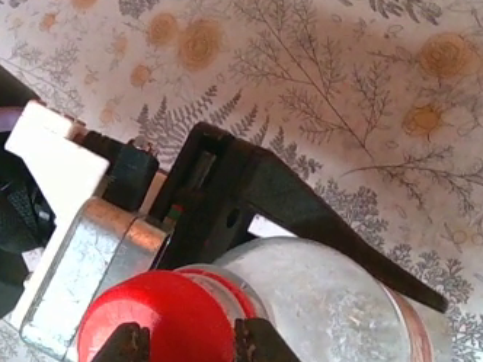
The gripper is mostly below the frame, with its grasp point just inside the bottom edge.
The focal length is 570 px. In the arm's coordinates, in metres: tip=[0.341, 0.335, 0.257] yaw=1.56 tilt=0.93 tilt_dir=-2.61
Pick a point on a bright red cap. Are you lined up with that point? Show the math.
Bright red cap: at (191, 330)
Going straight down, the gripper lands at: (207, 346)
Error right in the image ≈ -0.003 m
Error up in the image ≈ 0.002 m
Image right, in the arm's axes = (cos(yaw), sin(yaw)) = (cos(1.56), sin(1.56)) = (0.011, 1.000)
Image up, in the arm's axes = (-sin(yaw), cos(yaw)) = (-1.000, 0.011)
Move = error right × image right + error up × image up = -0.003 × (0.011, 1.000) + 0.002 × (-1.000, 0.011) = (-0.002, -0.003) m
Target = tip + move = (0.341, 0.335) + (-0.002, -0.003) = (0.339, 0.332) m
Distance to move = √((-0.002)² + (-0.003)²) = 0.004 m
Lined up (within 0.02 m)? 0.004 < 0.02, so yes
